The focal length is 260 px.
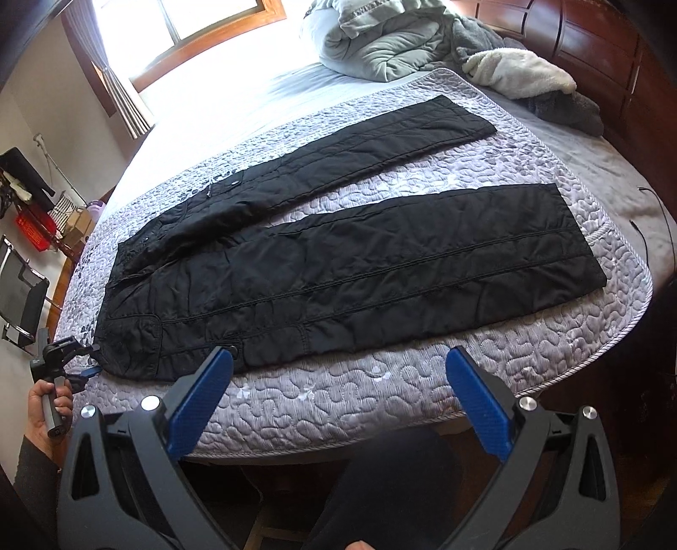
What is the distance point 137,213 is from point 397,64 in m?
0.965

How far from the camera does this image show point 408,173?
1.293ft

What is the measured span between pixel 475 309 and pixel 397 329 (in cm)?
9.2

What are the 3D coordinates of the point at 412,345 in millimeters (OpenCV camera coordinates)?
(78, 74, 267)

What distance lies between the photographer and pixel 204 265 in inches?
14.79

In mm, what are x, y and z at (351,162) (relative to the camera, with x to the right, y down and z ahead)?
(20, -198, 419)

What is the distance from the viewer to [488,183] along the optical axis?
1.136ft

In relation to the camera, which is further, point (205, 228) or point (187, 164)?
point (187, 164)

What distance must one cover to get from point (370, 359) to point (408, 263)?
120 millimetres

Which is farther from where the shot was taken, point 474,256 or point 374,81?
point 374,81

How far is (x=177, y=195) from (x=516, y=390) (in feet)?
2.647

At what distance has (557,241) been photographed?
0.264 meters

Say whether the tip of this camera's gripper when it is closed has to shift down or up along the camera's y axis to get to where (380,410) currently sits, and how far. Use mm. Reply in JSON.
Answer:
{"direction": "down", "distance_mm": 99}

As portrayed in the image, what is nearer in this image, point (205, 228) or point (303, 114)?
point (205, 228)

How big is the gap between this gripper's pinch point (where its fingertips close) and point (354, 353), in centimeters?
15.8

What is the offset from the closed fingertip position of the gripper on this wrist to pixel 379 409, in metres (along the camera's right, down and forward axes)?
(0.039, 0.098, 0.110)

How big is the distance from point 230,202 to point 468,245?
1.237ft

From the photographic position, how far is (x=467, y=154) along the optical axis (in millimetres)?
392

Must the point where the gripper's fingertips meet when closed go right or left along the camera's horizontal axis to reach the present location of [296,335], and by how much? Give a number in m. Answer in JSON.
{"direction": "left", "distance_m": 0.052}

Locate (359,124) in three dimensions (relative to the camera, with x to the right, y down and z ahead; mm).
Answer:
(43, -335, 499)

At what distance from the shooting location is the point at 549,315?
24.0 centimetres

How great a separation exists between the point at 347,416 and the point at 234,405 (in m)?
0.139

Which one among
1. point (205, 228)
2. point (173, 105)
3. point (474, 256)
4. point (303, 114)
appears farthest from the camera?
point (173, 105)

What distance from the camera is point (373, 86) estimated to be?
0.655 m

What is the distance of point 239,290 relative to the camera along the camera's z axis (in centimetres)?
33.6

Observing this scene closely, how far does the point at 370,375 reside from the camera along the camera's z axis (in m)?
0.260

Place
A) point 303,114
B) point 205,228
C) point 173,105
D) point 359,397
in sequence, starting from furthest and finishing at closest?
1. point 173,105
2. point 303,114
3. point 205,228
4. point 359,397
